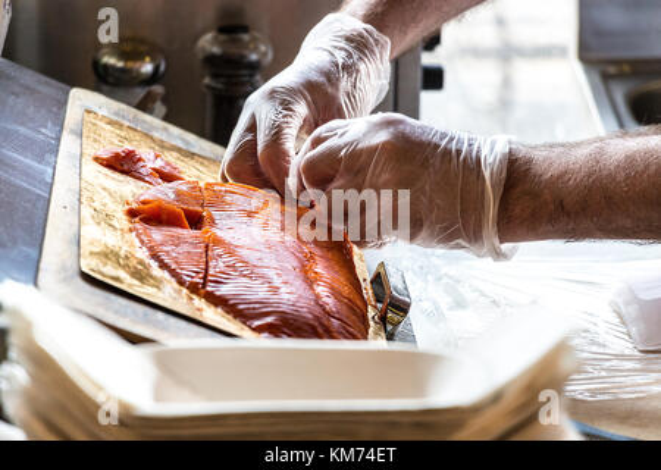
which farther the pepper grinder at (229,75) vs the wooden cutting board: the pepper grinder
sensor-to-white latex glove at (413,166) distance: 945 millimetres
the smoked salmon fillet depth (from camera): 944 millimetres
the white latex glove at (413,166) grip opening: 86 millimetres
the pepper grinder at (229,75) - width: 60 millimetres
